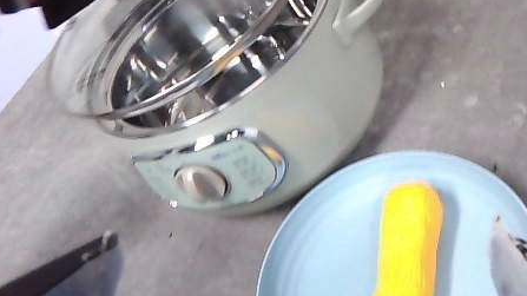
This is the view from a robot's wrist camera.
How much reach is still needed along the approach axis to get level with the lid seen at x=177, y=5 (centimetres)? 41.4 centimetres.
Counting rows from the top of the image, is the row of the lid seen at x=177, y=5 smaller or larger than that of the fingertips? Smaller.
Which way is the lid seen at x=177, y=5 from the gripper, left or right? Left.
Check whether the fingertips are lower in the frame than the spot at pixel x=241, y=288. No.
